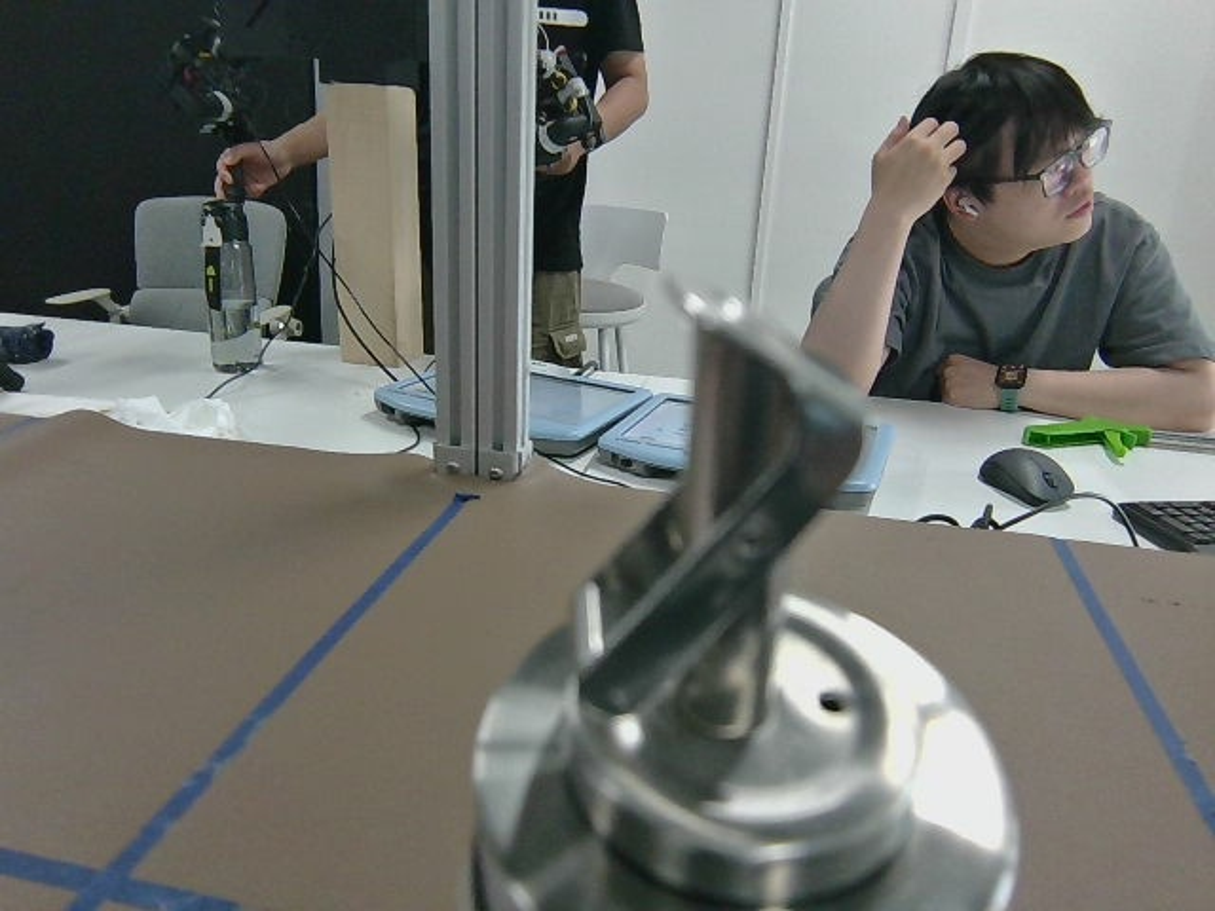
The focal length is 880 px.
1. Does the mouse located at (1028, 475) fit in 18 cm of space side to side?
yes
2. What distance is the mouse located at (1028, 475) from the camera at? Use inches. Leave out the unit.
36.5
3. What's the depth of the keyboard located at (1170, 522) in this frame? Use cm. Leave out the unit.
83.5
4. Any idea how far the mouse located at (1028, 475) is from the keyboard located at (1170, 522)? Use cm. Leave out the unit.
13.7
